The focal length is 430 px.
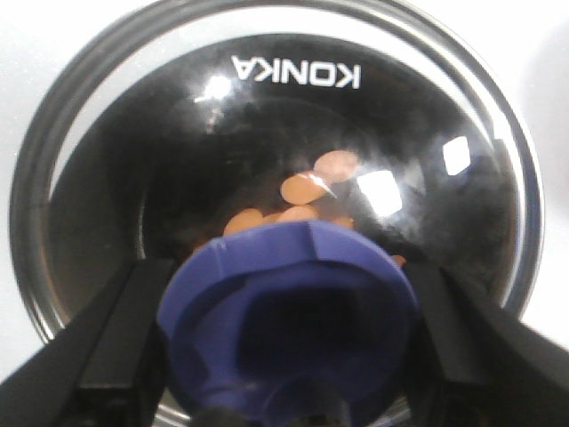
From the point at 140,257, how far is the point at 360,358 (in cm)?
8.7

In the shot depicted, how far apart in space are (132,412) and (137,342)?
1.2cm

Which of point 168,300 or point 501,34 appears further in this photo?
point 501,34

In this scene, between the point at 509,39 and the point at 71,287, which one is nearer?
the point at 71,287

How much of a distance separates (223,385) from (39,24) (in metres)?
0.215

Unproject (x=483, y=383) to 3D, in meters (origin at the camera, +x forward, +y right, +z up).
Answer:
(0.076, 0.034, -0.033)

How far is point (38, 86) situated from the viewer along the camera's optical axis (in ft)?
0.746

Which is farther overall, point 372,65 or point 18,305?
point 18,305

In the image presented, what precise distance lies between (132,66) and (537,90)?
0.702ft

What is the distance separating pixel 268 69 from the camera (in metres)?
0.141

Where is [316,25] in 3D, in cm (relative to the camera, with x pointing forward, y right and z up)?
(14.0, 1.0, 5.4)

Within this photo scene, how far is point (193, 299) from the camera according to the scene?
0.085 meters

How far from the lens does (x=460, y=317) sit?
0.092m

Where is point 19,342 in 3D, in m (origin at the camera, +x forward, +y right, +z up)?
(0.242, -0.147, -0.082)

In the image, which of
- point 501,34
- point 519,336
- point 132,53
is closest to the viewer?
point 519,336

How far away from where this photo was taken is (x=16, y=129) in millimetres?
229

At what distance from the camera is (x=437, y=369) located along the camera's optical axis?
0.080m

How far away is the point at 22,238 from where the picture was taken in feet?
0.446

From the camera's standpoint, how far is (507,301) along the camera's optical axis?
0.491 ft

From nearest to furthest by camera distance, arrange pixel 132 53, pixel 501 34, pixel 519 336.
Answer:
pixel 519 336
pixel 132 53
pixel 501 34

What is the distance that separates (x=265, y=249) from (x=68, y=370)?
0.039m

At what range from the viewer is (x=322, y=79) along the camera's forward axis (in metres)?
0.142
